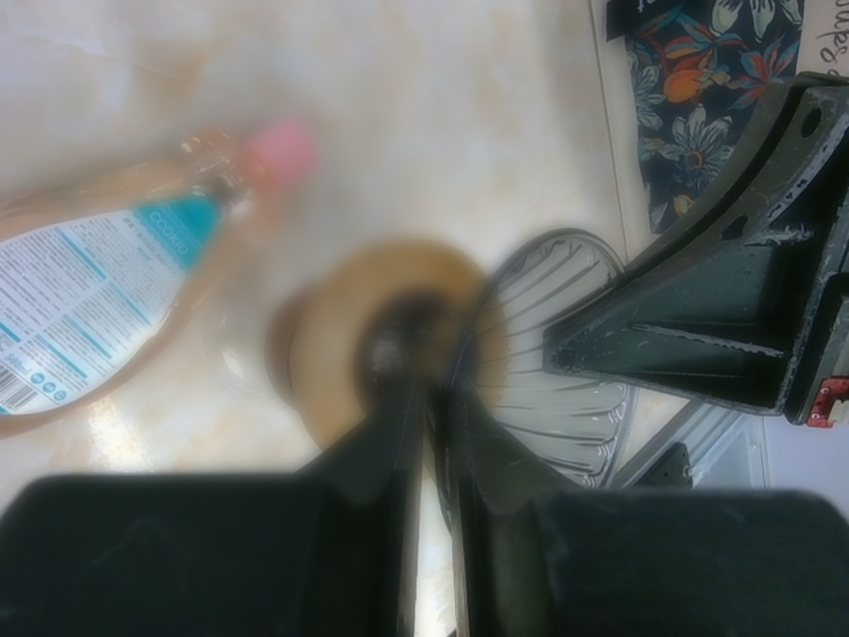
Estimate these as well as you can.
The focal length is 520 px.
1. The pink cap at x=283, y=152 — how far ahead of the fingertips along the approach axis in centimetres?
approximately 16.1 cm
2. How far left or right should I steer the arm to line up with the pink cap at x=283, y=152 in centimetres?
left by 8.1 cm
